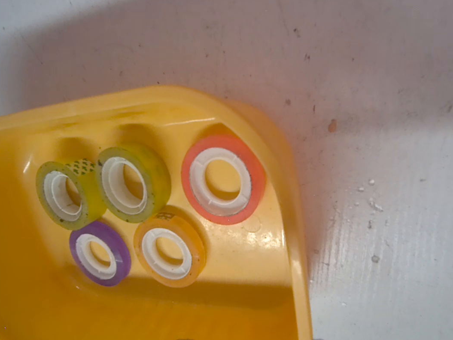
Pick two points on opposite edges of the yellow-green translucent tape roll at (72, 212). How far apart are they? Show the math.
Physical size ≈ 4.6 cm
Edges: (61, 161), (79, 228)
Apparent size = √((79 − 61)² + (228 − 161)²) = 69 px
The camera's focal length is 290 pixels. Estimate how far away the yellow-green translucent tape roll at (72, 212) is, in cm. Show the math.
Depth = focal length × physical size / apparent size = 290 × 4.6 / 69 = 19.3 cm
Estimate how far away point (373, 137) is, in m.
0.149
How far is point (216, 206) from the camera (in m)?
0.180
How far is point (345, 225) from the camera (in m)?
0.170
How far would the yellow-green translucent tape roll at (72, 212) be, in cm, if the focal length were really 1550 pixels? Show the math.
Depth = focal length × physical size / apparent size = 1550 × 4.6 / 69 = 103.3 cm
